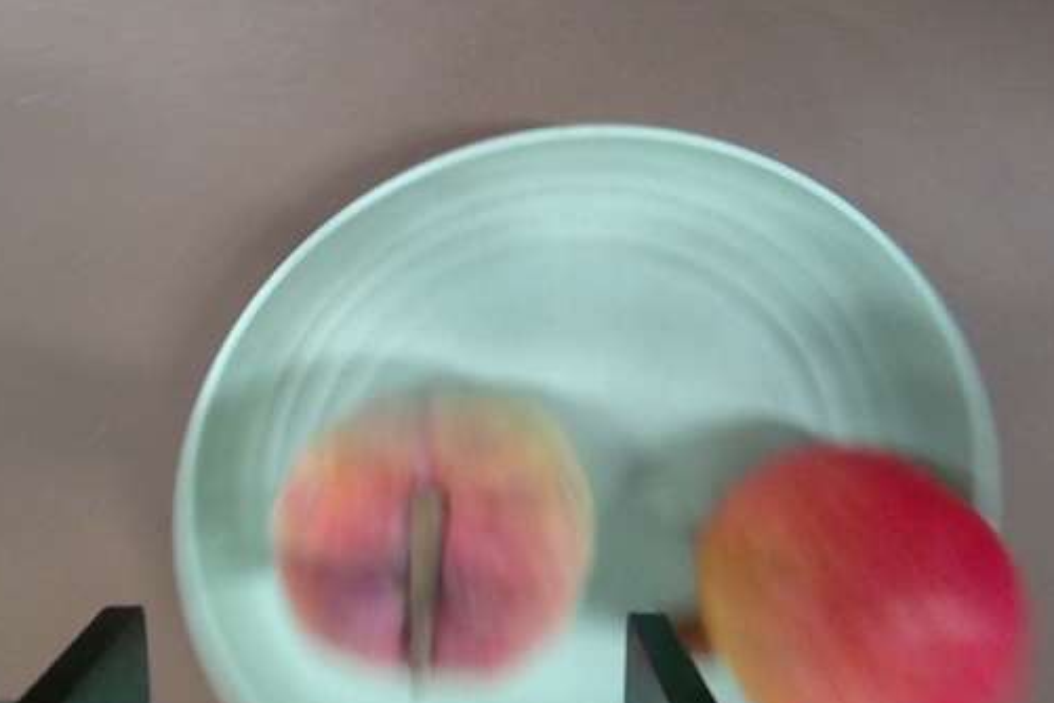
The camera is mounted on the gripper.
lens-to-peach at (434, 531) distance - 18.0 centimetres.
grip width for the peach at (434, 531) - 7.5 centimetres.
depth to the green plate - 23.8 centimetres.
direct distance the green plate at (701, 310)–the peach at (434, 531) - 10.9 centimetres.
